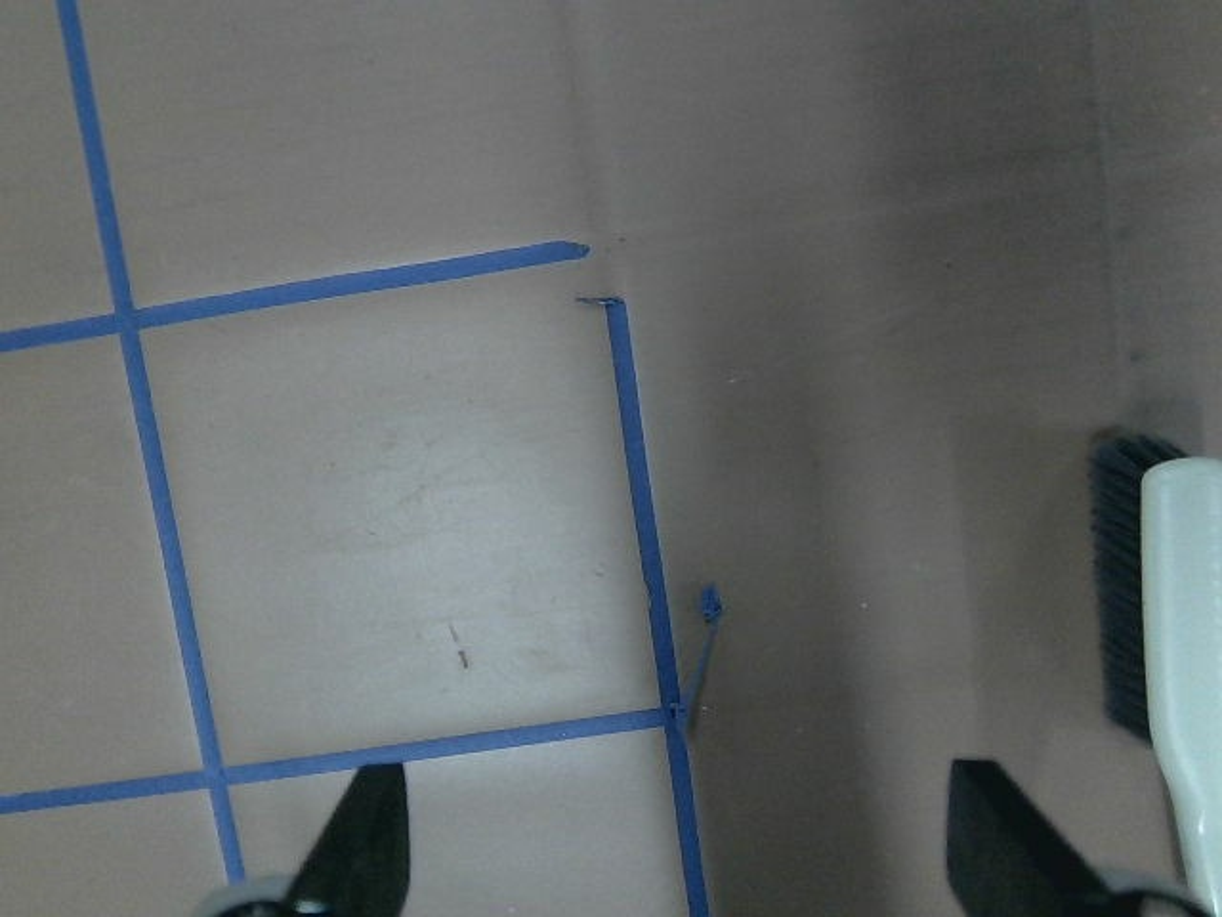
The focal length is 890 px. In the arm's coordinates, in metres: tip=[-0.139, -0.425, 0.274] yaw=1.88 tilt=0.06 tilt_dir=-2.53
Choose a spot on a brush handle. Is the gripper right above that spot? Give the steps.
Brush handle: pixel (1180, 491)
Spot straight below the gripper: (655, 542)
Offset right in the image: about 0.225 m
Offset up in the image: about 0.027 m
Image right, in the arm's axes = (cos(yaw), sin(yaw)) = (cos(1.88), sin(1.88)) = (-0.304, 0.953)
Image up, in the arm's axes = (-sin(yaw), cos(yaw)) = (-0.953, -0.304)
Move = offset right * image right + offset up * image up = 0.225 * (-0.304, 0.953) + 0.027 * (-0.953, -0.304) = (-0.094, 0.206) m
Target = tip + move = (-0.139, -0.425) + (-0.094, 0.206) = (-0.233, -0.219) m
Distance to move = sqrt((-0.094)^2 + 0.206^2) = 0.226 m
Lined up (within 0.02 m)? 0.226 >= 0.02, so no
